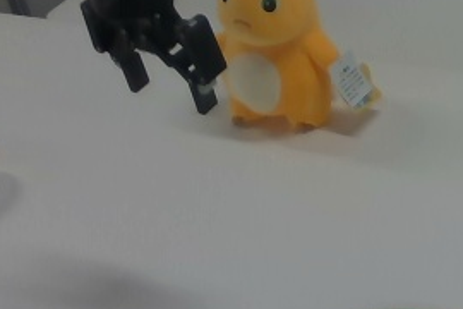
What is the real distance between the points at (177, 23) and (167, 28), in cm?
1.1
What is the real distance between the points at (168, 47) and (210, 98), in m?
0.062
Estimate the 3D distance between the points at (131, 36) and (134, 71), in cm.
6.4
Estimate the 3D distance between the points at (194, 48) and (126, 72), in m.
0.128
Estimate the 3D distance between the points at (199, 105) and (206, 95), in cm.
1.4
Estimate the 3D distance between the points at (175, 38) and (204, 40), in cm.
3.9
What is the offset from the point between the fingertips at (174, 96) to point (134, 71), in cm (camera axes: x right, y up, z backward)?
-4.0, 2.5, -1.0
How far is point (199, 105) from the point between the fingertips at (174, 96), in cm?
5.1
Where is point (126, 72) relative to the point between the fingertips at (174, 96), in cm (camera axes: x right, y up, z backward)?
-4.7, 2.3, -0.2
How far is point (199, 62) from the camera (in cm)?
92.4
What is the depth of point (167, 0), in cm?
92.1
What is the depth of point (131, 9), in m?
0.905
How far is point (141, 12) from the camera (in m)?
0.909
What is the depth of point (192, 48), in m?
0.917
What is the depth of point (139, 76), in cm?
102.9
